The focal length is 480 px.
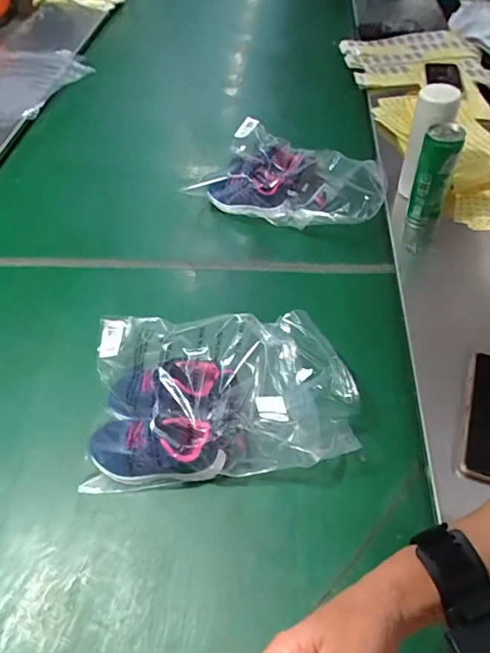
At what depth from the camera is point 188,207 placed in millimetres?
868

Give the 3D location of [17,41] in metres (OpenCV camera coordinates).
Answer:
(-0.717, -0.898, 1.527)

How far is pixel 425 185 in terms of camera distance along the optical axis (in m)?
0.733

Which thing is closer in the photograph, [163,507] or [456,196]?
[163,507]

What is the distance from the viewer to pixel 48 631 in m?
0.459

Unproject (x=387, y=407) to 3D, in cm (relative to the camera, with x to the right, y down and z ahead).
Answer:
(18.1, 10.3, 61.6)

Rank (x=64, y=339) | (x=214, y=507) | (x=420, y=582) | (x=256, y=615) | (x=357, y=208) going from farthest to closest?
(x=357, y=208)
(x=64, y=339)
(x=214, y=507)
(x=256, y=615)
(x=420, y=582)

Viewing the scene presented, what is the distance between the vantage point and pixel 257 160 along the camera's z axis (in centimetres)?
84.6

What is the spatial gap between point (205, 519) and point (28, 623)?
194 mm

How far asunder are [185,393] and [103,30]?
4.930ft

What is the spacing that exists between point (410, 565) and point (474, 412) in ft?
0.840

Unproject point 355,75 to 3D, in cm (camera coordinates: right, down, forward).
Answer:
(25.9, -58.6, 113.0)

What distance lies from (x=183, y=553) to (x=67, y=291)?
1.454ft

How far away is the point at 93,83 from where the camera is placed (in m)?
1.262

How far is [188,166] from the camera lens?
101.4cm

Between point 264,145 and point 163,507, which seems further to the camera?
point 264,145

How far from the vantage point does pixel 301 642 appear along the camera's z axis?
0.966 feet

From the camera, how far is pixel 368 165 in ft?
2.804

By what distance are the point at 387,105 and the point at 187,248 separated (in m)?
0.526

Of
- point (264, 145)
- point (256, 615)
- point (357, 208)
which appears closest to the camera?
point (256, 615)

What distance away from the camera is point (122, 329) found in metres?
0.641

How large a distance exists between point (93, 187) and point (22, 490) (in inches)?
22.48

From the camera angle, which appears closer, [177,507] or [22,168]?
[177,507]
